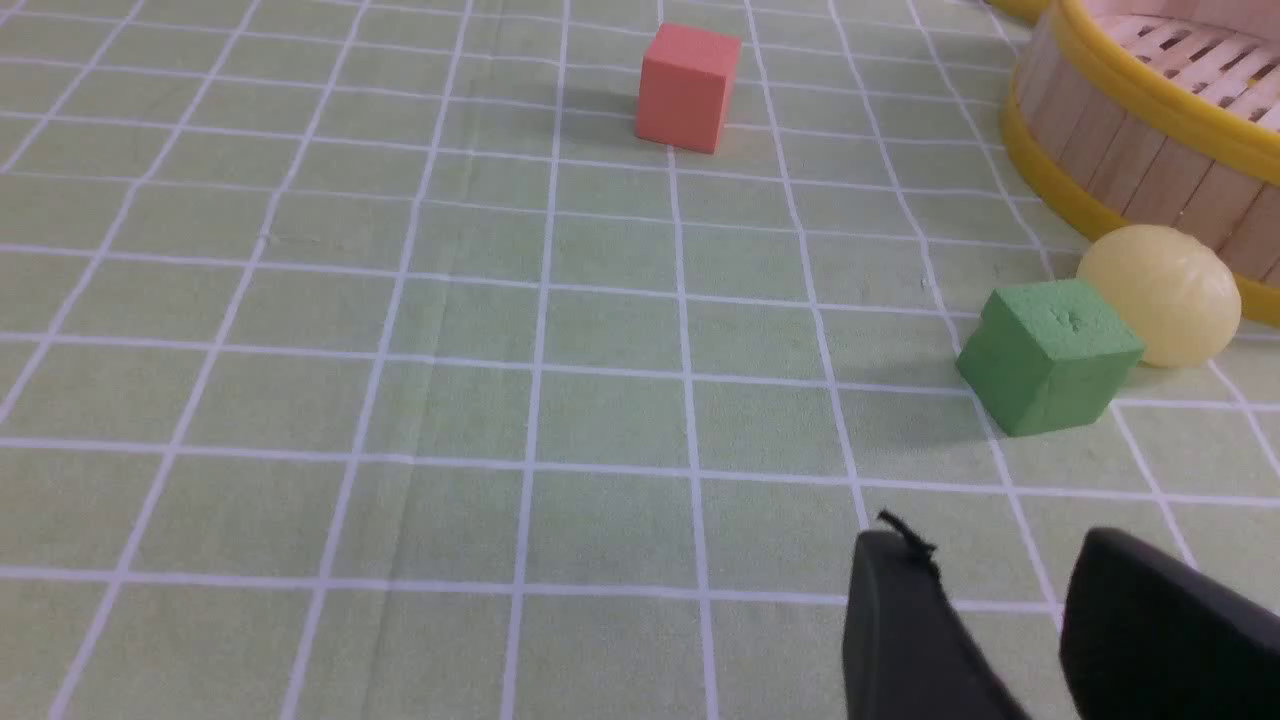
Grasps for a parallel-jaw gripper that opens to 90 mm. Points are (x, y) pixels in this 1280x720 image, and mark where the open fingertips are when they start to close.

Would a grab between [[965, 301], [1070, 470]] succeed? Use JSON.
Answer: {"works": true}

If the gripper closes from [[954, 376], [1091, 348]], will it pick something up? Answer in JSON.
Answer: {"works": true}

